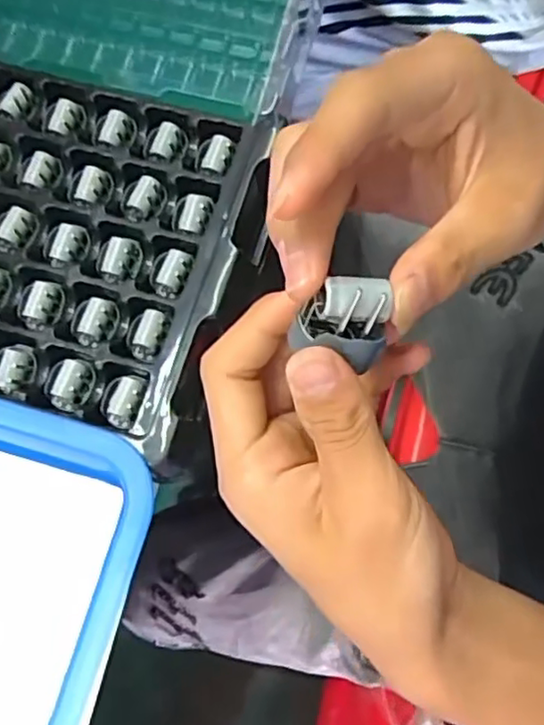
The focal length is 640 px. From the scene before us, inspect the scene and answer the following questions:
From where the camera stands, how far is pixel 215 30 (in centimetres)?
40.8

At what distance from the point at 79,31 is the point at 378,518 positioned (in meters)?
0.386

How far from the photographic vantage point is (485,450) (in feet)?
1.476

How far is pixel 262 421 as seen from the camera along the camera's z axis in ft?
0.684

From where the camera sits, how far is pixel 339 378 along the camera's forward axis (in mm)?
183

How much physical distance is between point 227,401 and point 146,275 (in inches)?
7.19

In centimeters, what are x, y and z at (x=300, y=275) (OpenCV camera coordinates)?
(1.0, -2.4, 18.2)

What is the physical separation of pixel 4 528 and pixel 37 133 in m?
0.243

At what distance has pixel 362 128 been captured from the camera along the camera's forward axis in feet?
0.545

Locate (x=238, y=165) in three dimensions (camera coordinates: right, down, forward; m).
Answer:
(-0.015, -0.111, 0.368)

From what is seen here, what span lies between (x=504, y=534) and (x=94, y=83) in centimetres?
39.2

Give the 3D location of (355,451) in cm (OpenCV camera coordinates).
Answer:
(2.7, 2.7, 18.8)

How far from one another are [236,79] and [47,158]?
12.4cm

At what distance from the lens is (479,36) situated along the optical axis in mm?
633

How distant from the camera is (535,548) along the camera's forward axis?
0.404 m

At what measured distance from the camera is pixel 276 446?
208mm

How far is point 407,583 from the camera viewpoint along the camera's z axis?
0.197 m
